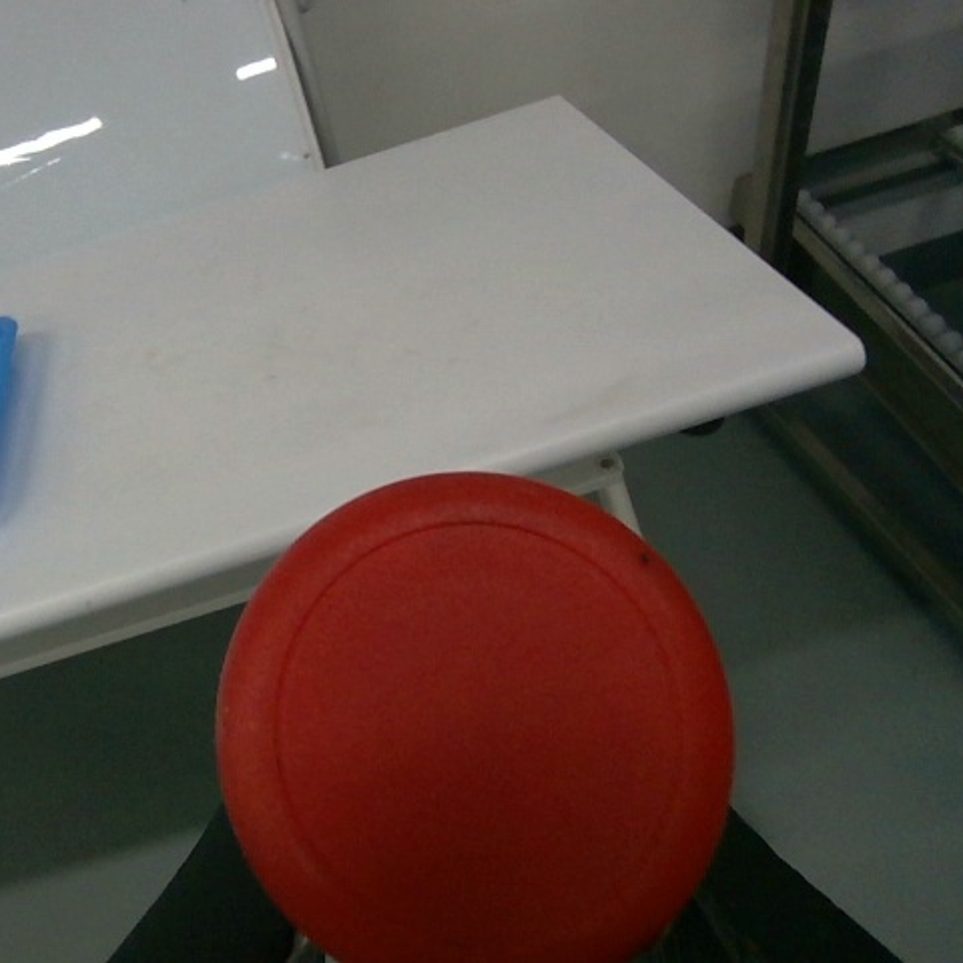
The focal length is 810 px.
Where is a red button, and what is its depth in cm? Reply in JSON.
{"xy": [474, 725], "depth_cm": 6.0}
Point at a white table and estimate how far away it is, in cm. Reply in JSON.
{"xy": [372, 324], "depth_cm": 60.4}
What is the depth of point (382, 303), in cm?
61.9
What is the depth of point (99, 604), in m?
0.476
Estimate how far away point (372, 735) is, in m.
0.061
